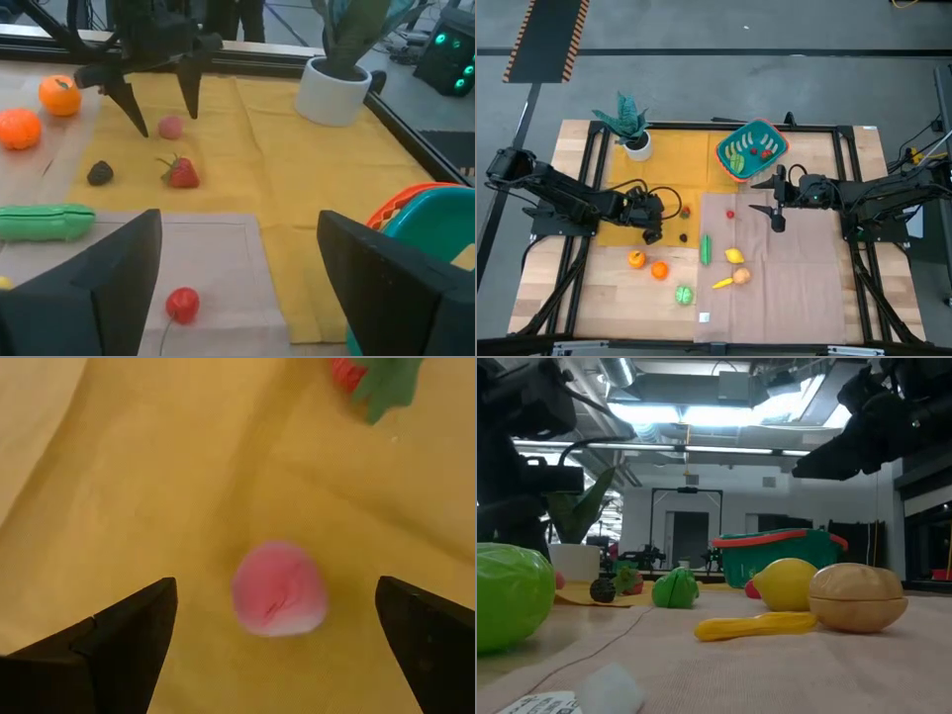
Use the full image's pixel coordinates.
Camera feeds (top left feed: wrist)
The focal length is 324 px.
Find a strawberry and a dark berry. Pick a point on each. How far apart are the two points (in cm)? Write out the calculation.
Strawberry: at (182, 173), depth ≈ 34.6 cm
Dark berry: at (100, 173), depth ≈ 34.2 cm
Gap in the image plane ≈ 8.7 cm
Depth gap = 34.6 - 34.2 = 0.4 cm
Straight-line distance = √(gap in the image plane² + depth gap²) = √(8.7² + 0.4²) = 8.7 cm
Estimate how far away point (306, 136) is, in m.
0.467
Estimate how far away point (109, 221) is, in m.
0.308
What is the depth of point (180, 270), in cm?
27.8
